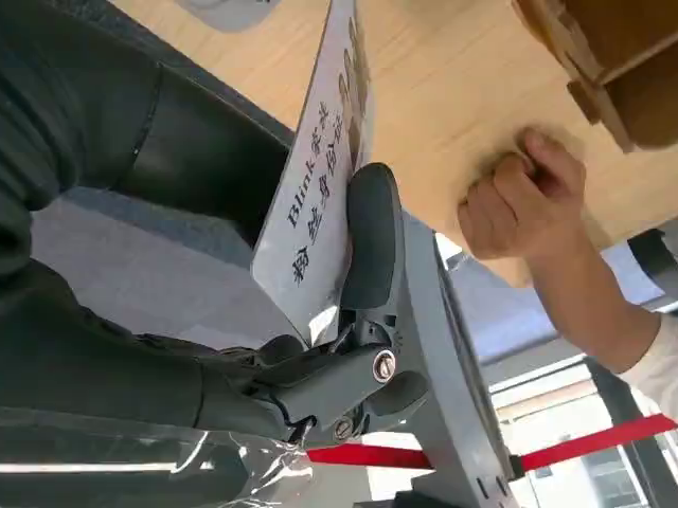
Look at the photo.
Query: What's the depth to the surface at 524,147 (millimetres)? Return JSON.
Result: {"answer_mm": 372}
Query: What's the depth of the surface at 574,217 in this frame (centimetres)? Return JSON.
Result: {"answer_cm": 37.4}
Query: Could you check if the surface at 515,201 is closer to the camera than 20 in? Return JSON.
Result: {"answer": true}
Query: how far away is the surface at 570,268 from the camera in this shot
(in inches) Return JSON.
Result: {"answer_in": 16.4}
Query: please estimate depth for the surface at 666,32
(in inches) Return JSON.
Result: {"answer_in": 5.7}
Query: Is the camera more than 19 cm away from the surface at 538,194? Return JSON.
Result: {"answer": true}
